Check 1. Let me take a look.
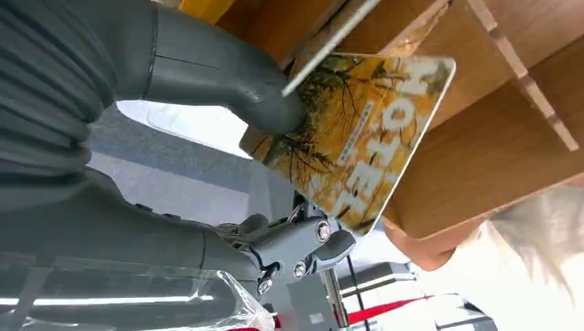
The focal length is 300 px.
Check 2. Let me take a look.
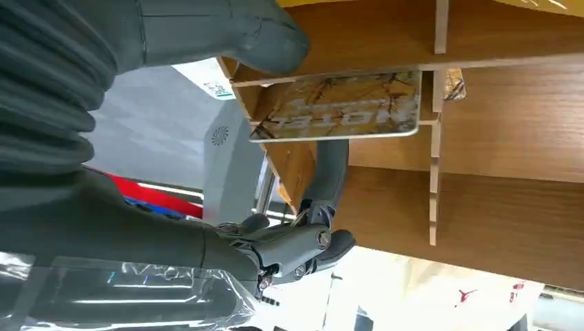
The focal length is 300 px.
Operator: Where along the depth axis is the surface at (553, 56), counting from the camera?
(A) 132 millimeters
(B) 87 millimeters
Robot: B
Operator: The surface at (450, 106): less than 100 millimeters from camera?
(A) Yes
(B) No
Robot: B
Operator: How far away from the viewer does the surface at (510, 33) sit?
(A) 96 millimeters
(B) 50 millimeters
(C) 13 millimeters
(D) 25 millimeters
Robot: A
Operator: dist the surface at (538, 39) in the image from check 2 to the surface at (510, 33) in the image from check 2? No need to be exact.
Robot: 8 millimeters
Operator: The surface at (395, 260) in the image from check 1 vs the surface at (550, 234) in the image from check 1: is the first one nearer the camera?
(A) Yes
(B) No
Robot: B
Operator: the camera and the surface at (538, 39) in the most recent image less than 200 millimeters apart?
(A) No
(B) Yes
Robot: B
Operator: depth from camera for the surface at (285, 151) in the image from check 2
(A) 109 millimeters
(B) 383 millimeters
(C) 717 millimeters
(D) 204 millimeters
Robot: D
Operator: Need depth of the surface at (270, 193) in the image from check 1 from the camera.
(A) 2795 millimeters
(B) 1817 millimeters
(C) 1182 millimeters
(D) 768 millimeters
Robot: C
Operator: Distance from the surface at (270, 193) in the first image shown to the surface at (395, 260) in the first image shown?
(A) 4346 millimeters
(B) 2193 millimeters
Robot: A
